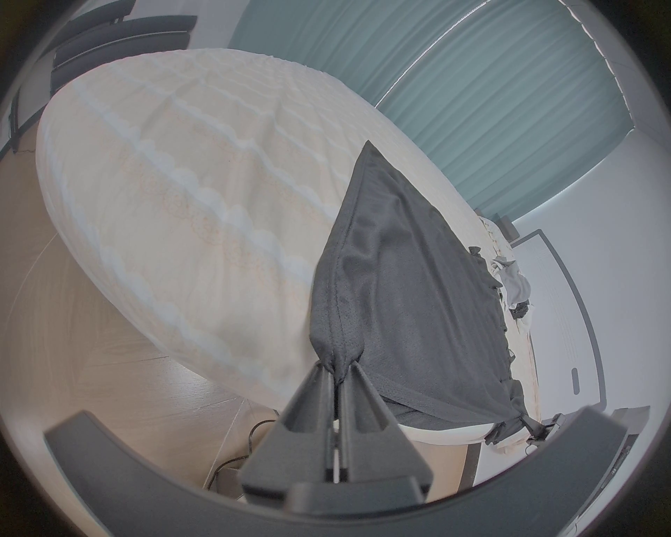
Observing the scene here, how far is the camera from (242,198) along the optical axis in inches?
4.74

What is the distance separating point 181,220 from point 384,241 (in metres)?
0.181

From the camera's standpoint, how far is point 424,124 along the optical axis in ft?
3.727

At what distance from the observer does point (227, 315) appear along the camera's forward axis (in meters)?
0.092

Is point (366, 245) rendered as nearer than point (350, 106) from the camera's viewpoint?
Yes

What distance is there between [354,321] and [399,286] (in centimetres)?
8.2

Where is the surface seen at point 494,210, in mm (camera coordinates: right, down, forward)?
(1645, -594, 1438)

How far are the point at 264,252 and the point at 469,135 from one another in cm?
183.2

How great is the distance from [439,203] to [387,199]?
353 mm

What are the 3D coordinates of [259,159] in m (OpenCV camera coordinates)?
(-0.070, -0.101, 0.146)

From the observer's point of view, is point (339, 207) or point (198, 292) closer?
point (198, 292)

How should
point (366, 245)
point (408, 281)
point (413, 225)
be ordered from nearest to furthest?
1. point (366, 245)
2. point (408, 281)
3. point (413, 225)

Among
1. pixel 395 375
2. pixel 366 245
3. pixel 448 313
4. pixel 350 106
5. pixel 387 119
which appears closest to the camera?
pixel 395 375

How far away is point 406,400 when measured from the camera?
0.396 feet

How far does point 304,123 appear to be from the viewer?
0.761 ft

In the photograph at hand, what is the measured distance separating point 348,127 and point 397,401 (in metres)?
0.461

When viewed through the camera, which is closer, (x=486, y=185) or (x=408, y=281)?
(x=408, y=281)

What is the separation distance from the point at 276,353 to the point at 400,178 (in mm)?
343

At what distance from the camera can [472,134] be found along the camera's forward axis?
3.392ft

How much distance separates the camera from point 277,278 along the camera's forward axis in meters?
0.113

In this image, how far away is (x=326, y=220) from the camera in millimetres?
162

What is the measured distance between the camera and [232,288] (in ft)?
0.317

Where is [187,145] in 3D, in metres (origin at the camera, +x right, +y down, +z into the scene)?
(-0.124, -0.104, 0.107)
